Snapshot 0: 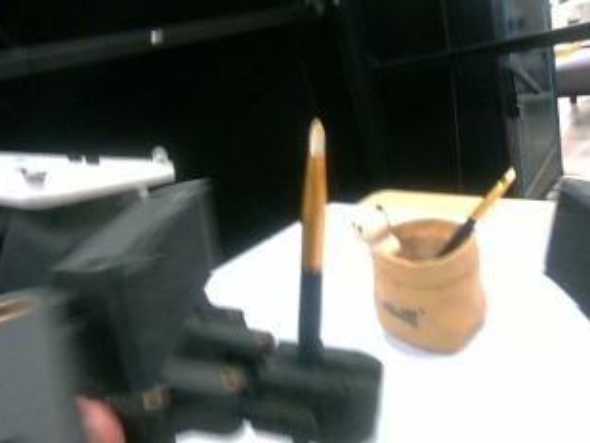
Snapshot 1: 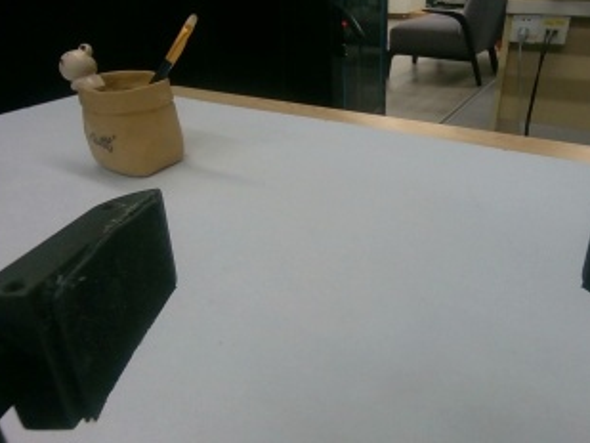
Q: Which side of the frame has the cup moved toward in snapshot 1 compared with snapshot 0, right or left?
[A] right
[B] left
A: [B]
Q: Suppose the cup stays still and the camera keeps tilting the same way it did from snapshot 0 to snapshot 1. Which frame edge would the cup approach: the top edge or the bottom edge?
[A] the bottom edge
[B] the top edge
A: [B]
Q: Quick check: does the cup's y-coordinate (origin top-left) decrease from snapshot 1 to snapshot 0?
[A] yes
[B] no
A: [B]
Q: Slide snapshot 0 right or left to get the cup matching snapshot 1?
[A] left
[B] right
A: [A]
